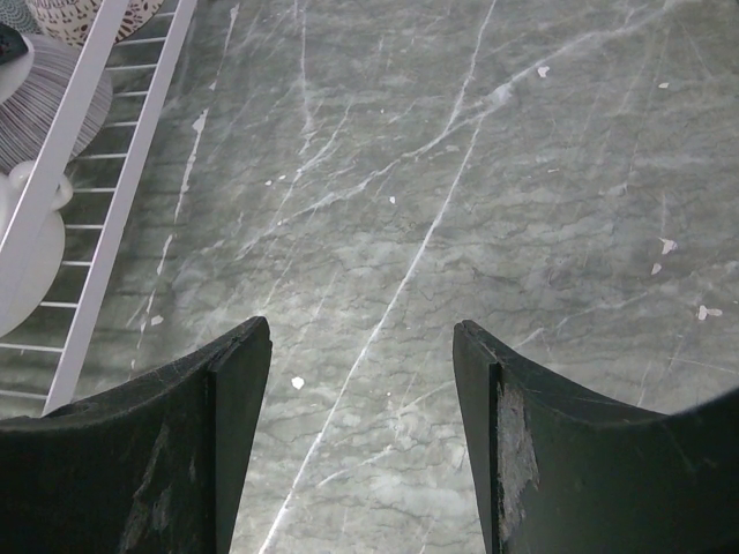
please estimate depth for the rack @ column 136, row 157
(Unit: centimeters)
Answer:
29.2cm
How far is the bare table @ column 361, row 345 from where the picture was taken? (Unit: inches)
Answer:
10.6in
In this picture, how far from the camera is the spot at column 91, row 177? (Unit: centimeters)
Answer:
36.4cm
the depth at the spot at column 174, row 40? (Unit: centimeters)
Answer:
32.7cm
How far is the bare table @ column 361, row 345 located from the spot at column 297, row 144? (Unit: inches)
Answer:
6.3in
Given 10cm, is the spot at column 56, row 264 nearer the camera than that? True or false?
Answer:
false
